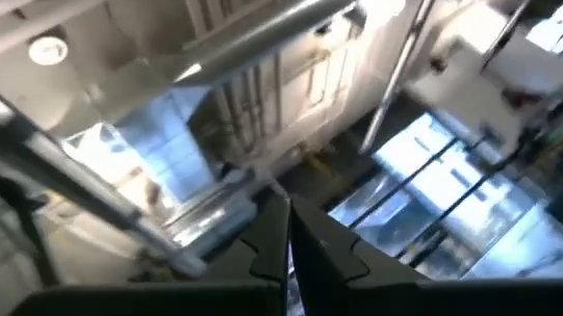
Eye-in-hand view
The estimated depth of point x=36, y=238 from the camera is 80.0 cm.
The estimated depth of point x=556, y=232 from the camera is 370.0 cm.
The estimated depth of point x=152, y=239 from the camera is 278.2 cm.
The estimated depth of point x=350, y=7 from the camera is 267.6 cm.
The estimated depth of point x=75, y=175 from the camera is 173.8 cm.
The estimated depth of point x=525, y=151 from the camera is 373.1 cm.
